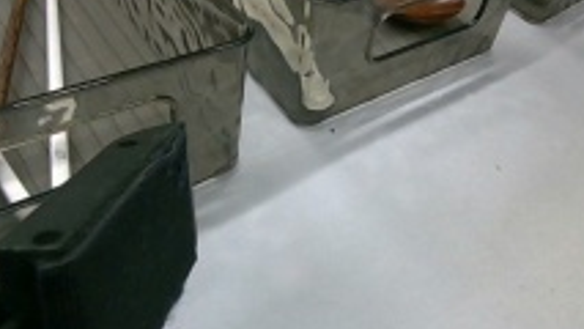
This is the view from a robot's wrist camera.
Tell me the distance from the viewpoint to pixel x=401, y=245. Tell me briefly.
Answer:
In camera coordinates, pixel x=401, y=245 has a depth of 0.262 m.
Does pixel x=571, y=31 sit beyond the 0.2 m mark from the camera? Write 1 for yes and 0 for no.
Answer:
1
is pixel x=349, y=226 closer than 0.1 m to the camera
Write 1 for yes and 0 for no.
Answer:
0
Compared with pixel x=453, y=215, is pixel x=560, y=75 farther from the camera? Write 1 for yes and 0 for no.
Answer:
1
